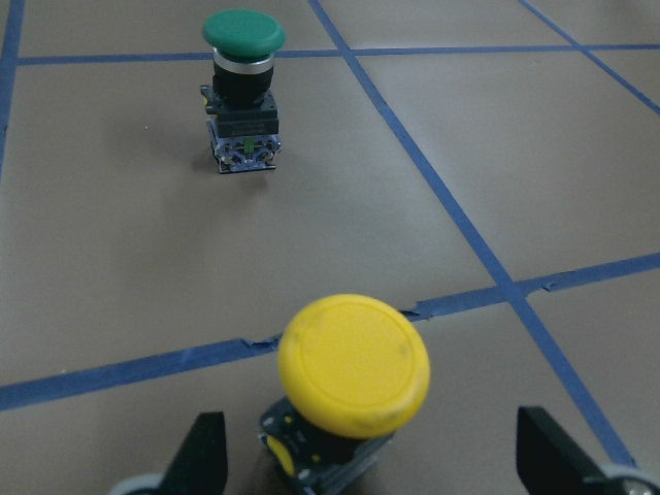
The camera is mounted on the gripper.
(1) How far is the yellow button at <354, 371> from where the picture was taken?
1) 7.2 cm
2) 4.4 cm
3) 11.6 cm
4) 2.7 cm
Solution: 3
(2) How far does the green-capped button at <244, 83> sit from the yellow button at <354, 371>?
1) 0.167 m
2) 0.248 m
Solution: 1
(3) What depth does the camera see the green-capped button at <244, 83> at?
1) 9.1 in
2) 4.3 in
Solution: 1
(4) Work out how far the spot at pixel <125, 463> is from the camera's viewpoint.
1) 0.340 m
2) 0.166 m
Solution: 2
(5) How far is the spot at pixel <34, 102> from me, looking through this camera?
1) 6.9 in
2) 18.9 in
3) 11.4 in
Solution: 3
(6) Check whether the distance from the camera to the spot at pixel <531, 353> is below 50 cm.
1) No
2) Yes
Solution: 2
